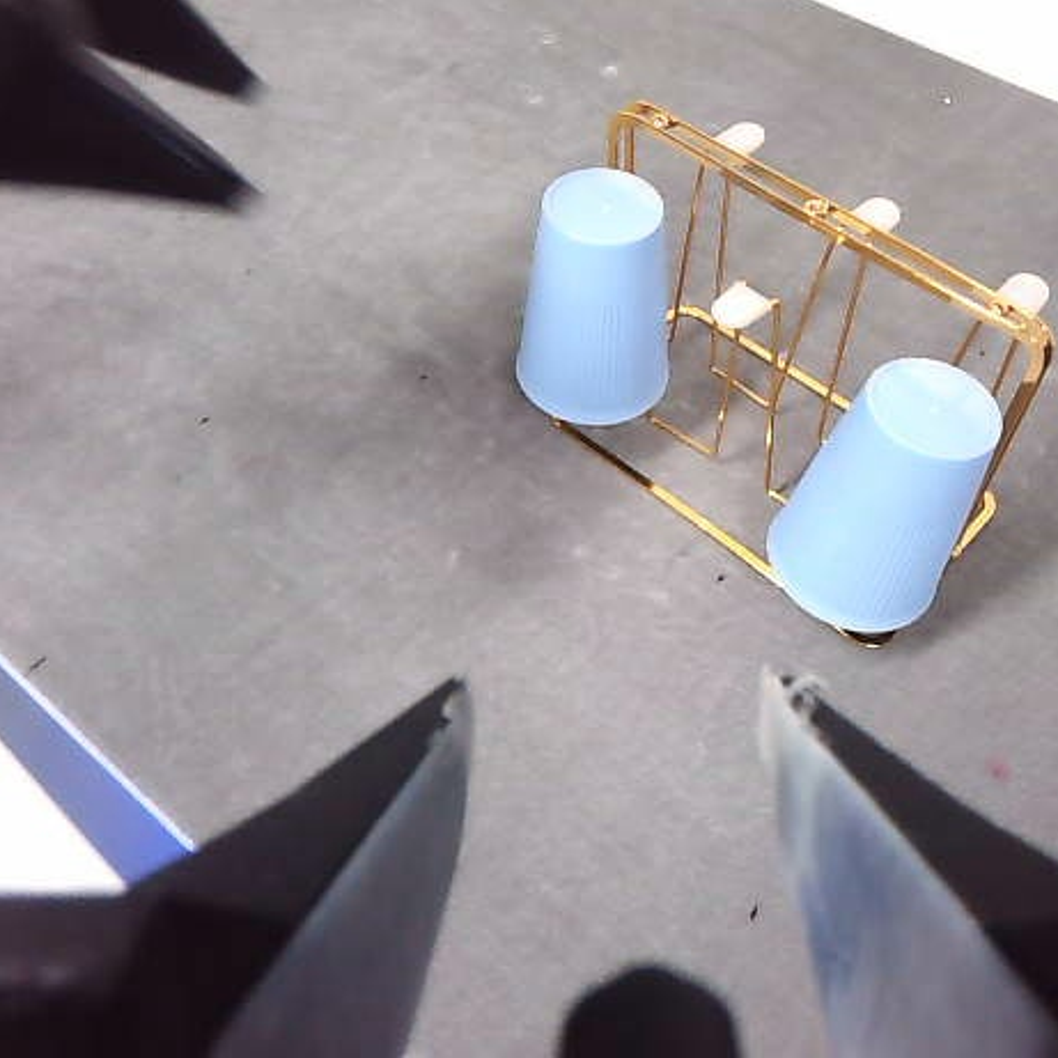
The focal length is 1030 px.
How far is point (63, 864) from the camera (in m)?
0.434
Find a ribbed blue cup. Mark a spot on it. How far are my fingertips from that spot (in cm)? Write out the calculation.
Where the fingertips would meet: pixel (634, 703), depth ≈ 13.4 cm
Ribbed blue cup: pixel (595, 333), depth ≈ 47.9 cm
Forward = object depth − fingertip depth = 47.9 − 13.4 = 34.5 cm
Right of the fingertips ≈ -1.9 cm
Down from the fingertips ≈ -10.5 cm
Total distance = √(forward² + right² + down²) = √(34.5² + (-1.9)² + (-10.5)²) = 36.1 cm
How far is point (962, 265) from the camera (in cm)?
67.8
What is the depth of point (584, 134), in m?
0.743
